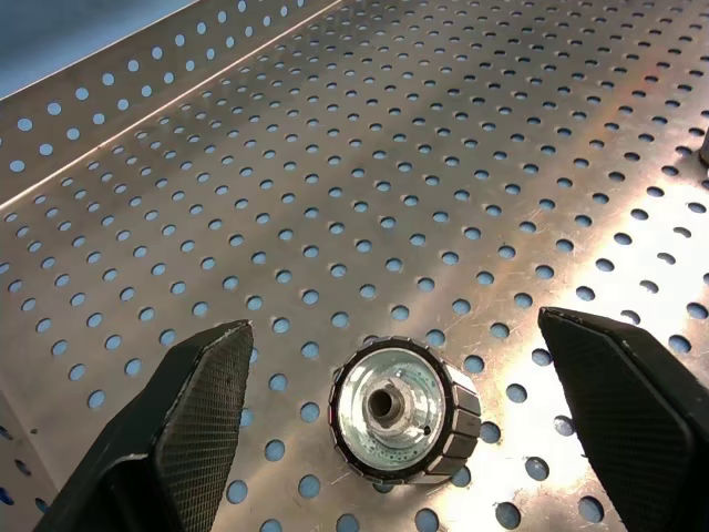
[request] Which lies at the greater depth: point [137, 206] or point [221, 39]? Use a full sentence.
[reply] Given point [137, 206] and point [221, 39], the farther one from the lens is point [221, 39].
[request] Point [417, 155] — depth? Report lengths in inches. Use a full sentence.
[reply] Looking through the camera, point [417, 155] is about 8.2 inches away.
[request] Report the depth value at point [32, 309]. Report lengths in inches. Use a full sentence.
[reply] The distance between the lens and point [32, 309] is 7.3 inches.
